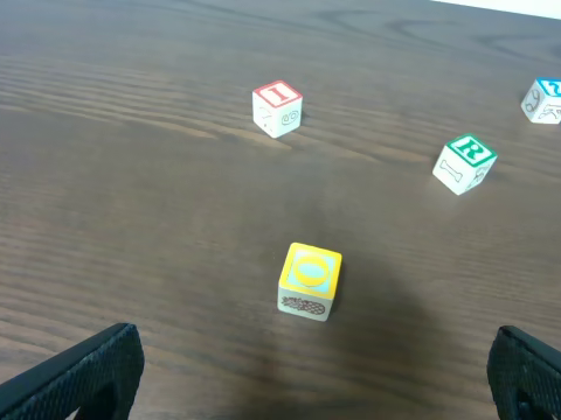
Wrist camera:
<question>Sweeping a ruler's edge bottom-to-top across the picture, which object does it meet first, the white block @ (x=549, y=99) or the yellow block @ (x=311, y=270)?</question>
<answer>the yellow block</answer>
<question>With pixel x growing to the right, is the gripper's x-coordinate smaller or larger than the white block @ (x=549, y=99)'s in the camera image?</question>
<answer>smaller</answer>
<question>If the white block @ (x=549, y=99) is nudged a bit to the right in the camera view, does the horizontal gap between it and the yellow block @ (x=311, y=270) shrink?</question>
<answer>no</answer>
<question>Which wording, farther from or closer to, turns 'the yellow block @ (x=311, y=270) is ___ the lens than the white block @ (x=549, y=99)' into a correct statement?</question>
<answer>closer to</answer>
